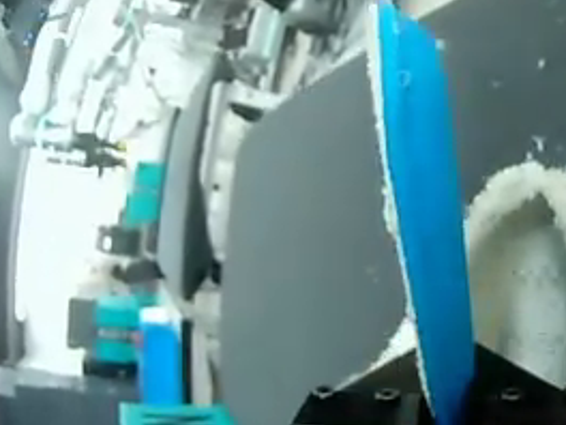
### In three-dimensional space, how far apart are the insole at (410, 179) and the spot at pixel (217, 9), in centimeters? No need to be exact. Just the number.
397

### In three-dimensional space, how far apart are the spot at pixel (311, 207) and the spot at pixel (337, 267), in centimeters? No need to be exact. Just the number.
7

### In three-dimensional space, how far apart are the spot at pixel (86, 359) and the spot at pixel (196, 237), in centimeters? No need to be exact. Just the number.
95

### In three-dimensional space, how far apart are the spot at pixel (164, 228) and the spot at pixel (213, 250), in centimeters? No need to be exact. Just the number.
79

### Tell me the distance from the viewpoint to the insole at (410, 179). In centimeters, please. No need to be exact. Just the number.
8

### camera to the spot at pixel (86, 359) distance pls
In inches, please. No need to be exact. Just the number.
69

